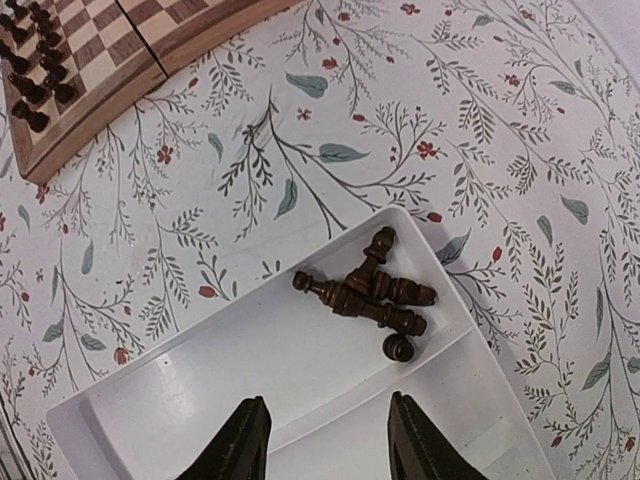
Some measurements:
Operator: Is the white tray at [276, 345] within a radius of 2 inches around the gripper fingertips?
Robot: no
Operator: Tell me the along-axis distance from the gripper's tips to the dark pawn at [36, 119]. (Unit: inches) Use a full sentence.
Robot: Ignoring sideways offset, the dark pawn at [36, 119] is ahead of the fingertips along the gripper's pointing direction by 6.1 inches.
Operator: Quick sanity check: is the board at [123, 47] closer than 5 inches to the end effector tips?
Robot: no
Operator: Which way is the dark pawn at [36, 119] from the gripper, left or right? Use a full sentence.
Robot: The dark pawn at [36, 119] lies to the gripper's left.
Operator: Up or down from the gripper's aim in the wrist cam: how far to the dark pawn at [36, 119] (inches)? Use a full sentence.
Robot: To bring the jaws onto the dark pawn at [36, 119] vertically in the wrist view, the gripper should travel 3.5 inches up.
